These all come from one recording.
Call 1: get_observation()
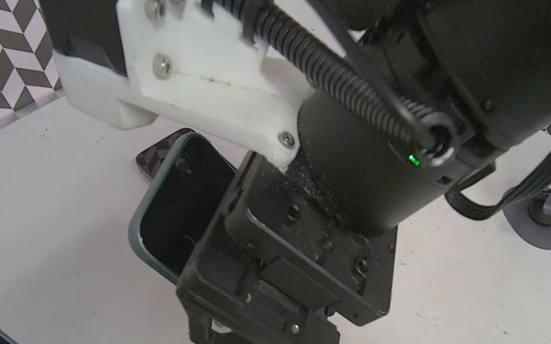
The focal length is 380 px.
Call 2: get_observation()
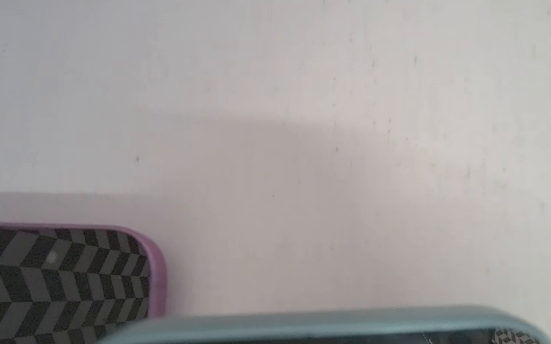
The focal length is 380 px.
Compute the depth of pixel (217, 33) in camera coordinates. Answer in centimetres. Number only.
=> 13.6
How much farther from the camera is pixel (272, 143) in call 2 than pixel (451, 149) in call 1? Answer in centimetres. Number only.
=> 2.4
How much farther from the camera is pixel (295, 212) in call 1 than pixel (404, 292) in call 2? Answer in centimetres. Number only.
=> 2.5
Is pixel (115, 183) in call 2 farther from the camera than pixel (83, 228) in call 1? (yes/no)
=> No.
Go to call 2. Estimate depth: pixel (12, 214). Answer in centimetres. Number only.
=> 12.5
